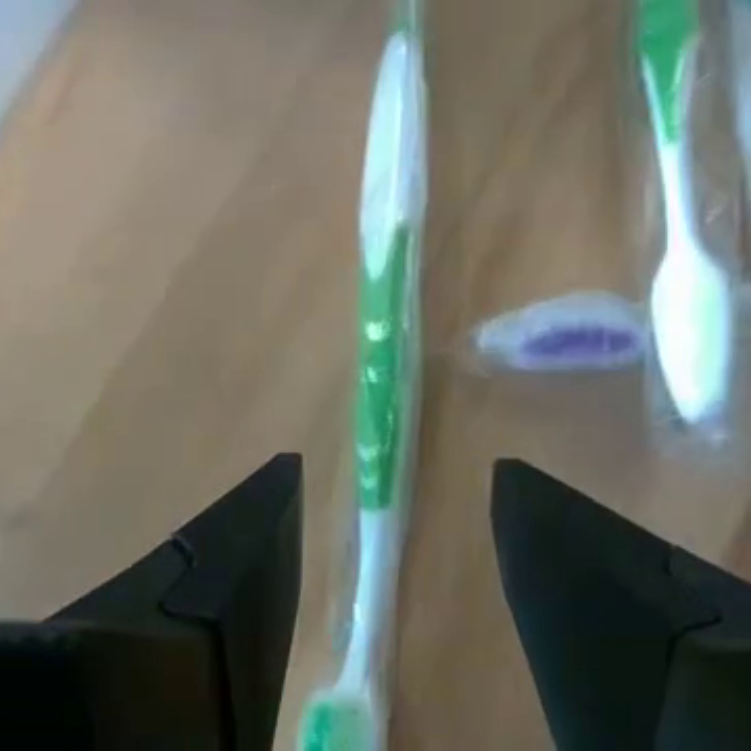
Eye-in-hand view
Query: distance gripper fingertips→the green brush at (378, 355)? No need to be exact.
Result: 4 centimeters
